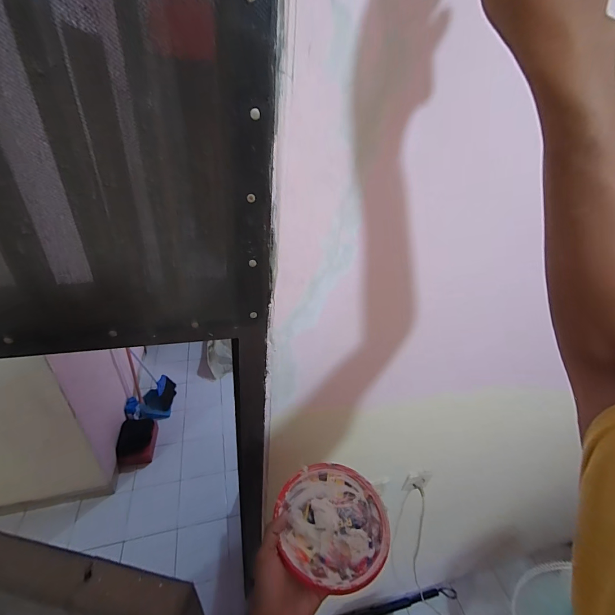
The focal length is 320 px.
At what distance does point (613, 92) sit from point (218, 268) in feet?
1.209

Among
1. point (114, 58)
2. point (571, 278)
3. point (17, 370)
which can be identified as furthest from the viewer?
point (17, 370)

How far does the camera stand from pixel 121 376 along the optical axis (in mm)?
2369

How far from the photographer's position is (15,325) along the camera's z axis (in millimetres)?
375

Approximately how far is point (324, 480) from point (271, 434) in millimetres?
155

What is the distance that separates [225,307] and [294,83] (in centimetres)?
26.7

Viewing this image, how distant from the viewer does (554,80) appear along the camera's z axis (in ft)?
0.627

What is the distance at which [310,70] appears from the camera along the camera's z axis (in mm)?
294

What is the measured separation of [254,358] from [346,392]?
8.54 inches

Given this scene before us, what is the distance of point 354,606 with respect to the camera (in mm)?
1680

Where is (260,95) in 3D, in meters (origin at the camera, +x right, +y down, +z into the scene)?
(-0.045, -0.201, 0.301)

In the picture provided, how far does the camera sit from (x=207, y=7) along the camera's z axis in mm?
258

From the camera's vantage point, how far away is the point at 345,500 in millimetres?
471

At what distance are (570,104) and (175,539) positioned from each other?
99.16 inches

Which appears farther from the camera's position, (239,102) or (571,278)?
(239,102)

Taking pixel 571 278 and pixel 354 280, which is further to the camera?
pixel 354 280

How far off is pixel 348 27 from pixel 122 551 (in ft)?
8.244

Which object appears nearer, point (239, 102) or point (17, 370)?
point (239, 102)

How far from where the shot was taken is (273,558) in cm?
39.9

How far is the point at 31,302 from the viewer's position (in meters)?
0.358

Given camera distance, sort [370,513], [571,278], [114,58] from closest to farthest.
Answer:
[571,278]
[114,58]
[370,513]

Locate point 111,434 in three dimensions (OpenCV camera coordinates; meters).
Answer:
(-1.346, 0.872, 2.184)

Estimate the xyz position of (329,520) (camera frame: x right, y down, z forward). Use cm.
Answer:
(3.0, 29.1, 43.4)
